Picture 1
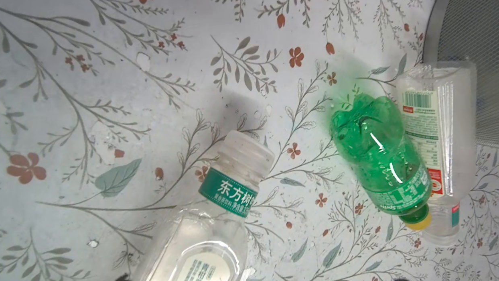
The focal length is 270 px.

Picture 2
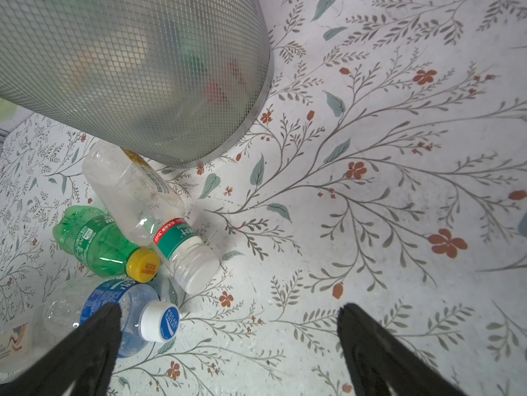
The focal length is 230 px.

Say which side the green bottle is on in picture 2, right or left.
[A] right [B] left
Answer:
[B] left
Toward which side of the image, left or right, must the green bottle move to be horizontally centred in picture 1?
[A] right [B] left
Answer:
[B] left
